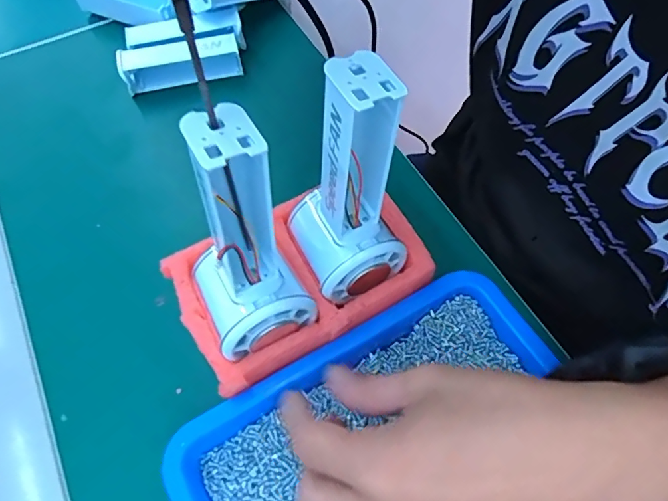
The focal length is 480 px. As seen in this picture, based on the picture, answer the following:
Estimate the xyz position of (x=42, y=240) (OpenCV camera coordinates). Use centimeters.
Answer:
(-20.8, -0.7, 34.4)

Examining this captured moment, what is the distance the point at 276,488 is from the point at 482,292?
163 millimetres

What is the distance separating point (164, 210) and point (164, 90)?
0.412 ft

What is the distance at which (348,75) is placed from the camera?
19.5cm

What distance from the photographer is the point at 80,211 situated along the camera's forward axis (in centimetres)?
36.0

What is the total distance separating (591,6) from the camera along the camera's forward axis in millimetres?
240

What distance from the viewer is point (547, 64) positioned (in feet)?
0.904

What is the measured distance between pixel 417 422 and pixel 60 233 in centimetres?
29.6

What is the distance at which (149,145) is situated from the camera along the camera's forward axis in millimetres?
393

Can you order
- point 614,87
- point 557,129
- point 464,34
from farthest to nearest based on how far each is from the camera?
point 464,34 → point 557,129 → point 614,87

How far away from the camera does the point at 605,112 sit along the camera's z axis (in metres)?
0.265

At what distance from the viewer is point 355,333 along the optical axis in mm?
283

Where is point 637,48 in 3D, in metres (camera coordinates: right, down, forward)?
(0.149, -0.099, 0.232)

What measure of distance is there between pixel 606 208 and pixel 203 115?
246 millimetres

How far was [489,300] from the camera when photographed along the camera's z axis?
290 mm

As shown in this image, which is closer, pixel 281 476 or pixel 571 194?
pixel 281 476

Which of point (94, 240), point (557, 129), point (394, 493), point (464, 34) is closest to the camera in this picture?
point (394, 493)

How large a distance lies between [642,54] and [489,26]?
10.6 cm

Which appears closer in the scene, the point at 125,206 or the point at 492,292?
the point at 492,292

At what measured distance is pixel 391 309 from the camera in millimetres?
290

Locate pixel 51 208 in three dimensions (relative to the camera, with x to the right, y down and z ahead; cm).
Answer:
(-21.1, -3.1, 36.0)

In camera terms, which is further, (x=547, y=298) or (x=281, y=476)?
(x=547, y=298)
